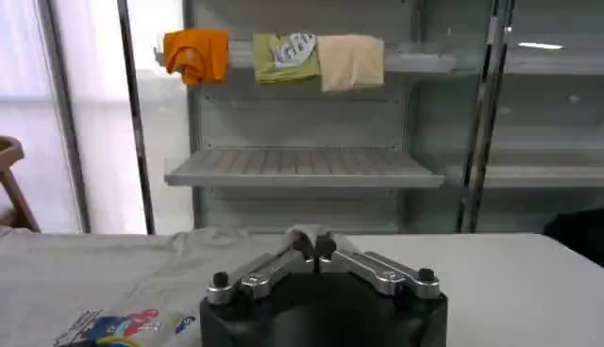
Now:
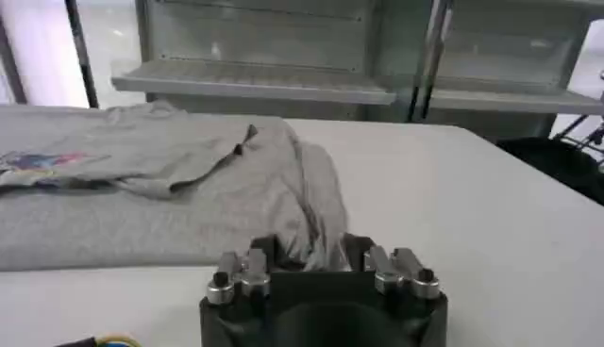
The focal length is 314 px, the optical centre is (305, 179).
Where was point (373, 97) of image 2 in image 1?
[420, 180]
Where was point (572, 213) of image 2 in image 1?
out of view
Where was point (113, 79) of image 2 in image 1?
[166, 176]
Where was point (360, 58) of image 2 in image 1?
[400, 137]
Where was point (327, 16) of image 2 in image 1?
[365, 100]
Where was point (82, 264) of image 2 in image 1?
out of view
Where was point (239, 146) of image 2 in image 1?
hidden
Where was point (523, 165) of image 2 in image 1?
out of view
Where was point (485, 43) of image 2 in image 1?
[528, 115]
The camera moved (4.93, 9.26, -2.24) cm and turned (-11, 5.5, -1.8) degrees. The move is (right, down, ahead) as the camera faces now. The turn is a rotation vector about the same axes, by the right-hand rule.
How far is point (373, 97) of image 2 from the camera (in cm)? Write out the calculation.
In image 1: (420, 180)
Lens distortion: small
Without the rotation = (420, 180) rotated by (11, -5.5, 1.8) degrees = (389, 123)
Parallax in y = 123 − 97 = 26 px
Pixels from centre = 123 − 179 = -56 px
Depth = (focal length × move down − pixels from centre × move ahead) / parallax = (314 × 9.26 − (-56) × (-2.24)) / 26 = (2907.64 − 125.44) / 26 = 2782.2 / 26 = 107.0 cm
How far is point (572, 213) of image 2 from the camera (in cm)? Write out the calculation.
In image 1: out of view, so can't triangulate
Depth by eye ≈ 31.3 cm
